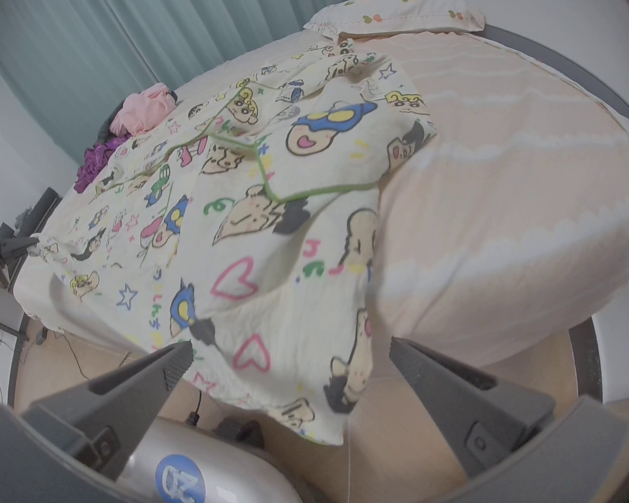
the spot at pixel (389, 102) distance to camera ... 6.1 in.
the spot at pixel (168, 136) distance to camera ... 11.6 in.
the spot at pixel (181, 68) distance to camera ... 39.9 in.
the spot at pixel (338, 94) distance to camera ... 6.6 in.
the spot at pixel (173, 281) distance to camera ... 4.8 in.
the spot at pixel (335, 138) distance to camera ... 4.1 in.
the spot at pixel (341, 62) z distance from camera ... 7.3 in.
